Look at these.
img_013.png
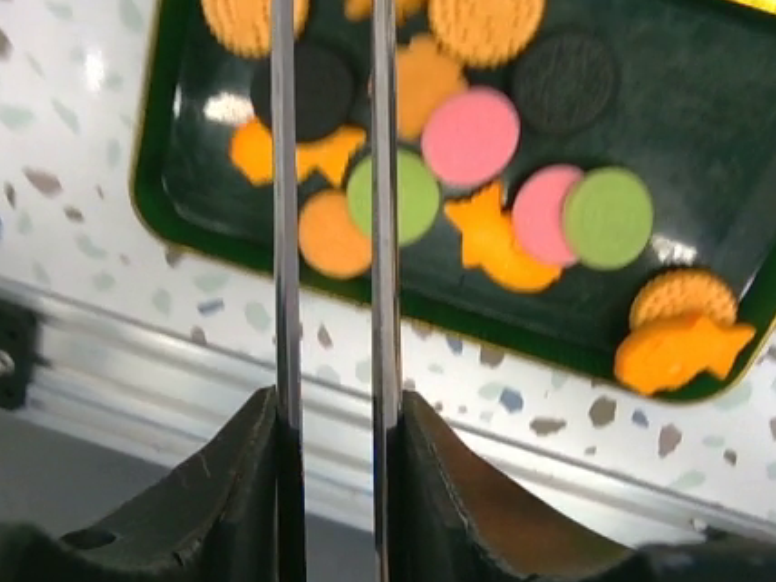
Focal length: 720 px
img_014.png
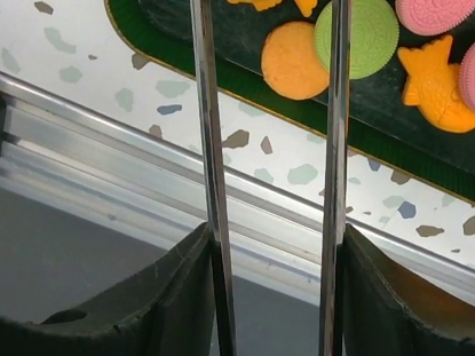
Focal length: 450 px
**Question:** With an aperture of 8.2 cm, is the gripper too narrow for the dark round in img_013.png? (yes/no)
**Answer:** No.

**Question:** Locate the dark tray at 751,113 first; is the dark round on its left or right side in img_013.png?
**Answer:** left

